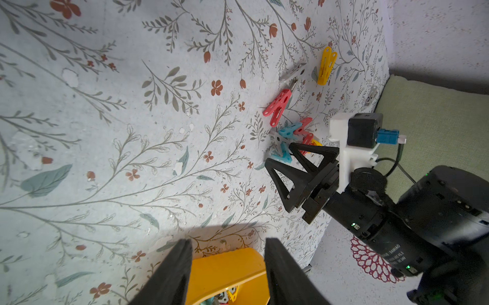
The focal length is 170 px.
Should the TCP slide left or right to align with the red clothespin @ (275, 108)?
right
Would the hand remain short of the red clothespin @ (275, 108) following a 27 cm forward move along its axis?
no
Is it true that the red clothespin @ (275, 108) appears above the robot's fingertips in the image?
yes
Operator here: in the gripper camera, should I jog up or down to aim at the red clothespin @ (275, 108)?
up
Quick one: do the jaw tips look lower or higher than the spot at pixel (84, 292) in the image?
higher
